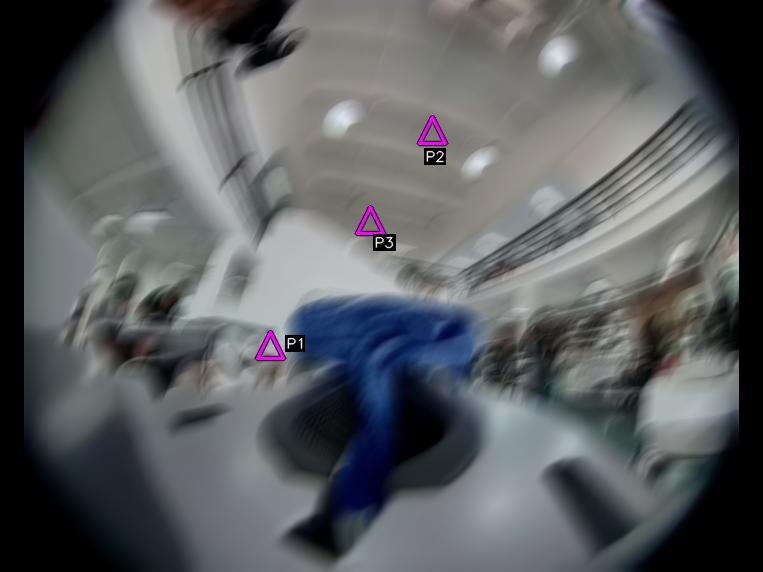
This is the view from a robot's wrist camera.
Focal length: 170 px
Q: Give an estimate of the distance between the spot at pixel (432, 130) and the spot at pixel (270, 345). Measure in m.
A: Roughly 5.74 meters in a straight line.
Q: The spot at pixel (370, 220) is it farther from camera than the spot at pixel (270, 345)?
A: yes
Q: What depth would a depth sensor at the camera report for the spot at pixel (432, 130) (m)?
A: 3.19 meters.
